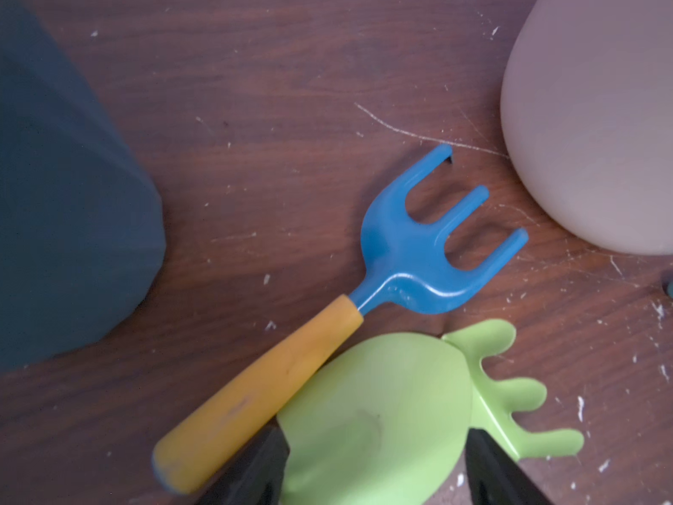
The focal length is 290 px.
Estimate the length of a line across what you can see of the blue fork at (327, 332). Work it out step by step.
Actual span: about 19.7 cm
Edges: (161, 481), (487, 190)
Span in pixels = sqrt((487 - 161)^2 + (481 - 190)^2) = 437 px
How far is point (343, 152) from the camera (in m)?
0.178
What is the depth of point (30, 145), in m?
0.066
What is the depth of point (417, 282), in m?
0.149
